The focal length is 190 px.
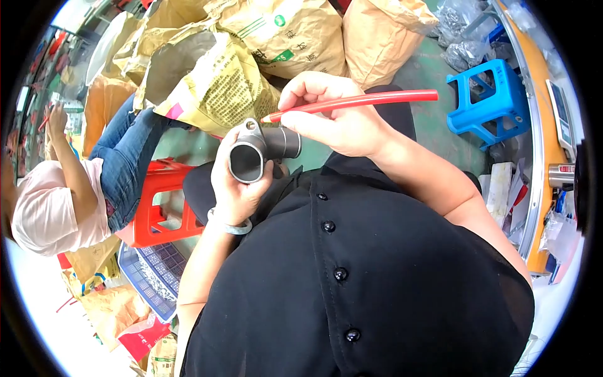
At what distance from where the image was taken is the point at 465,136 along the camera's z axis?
764 millimetres

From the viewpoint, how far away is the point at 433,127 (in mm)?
810

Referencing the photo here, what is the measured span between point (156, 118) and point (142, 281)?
3.495ft

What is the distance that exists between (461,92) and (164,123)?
134.1 cm

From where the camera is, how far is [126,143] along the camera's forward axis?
1.348 ft

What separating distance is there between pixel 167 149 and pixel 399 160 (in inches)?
49.11

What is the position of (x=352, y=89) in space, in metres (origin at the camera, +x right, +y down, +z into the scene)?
(0.049, -0.084, 0.144)

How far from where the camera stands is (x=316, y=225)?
0.160 metres

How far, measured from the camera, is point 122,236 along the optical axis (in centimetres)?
82.4

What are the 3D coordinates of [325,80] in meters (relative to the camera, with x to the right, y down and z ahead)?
(0.026, -0.092, 0.144)

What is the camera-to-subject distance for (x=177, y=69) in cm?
51.4

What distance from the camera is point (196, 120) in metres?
0.452

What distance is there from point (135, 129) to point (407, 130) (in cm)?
77.0

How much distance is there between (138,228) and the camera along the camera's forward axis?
1.838ft

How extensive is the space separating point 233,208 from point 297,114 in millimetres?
138

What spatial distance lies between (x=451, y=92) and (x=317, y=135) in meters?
1.224

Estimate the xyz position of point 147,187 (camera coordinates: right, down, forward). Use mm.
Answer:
(-559, -5, 574)

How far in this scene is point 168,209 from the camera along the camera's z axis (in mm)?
1000
